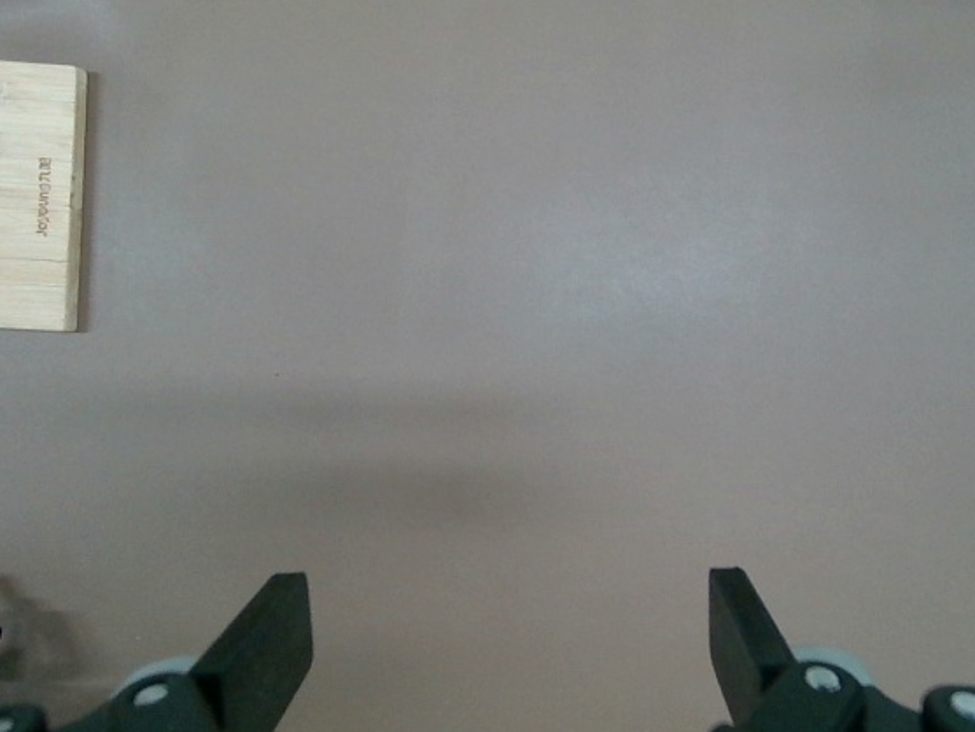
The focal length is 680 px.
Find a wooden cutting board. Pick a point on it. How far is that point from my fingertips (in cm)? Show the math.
Where the fingertips would meet: pixel (512, 576), depth ≈ 16.4 cm
Wooden cutting board: pixel (37, 98), depth ≈ 60.0 cm
Forward = object depth − fingertip depth = 60.0 − 16.4 = 43.6 cm
Right of the fingertips ≈ -45.4 cm
Down from the fingertips ≈ -26.6 cm
Total distance = √(forward² + right² + down²) = √(43.6² + (-45.4)² + (-26.6)²) = 68.3 cm
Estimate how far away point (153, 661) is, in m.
0.63
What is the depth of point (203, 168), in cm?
62.1
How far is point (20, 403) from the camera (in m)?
0.62
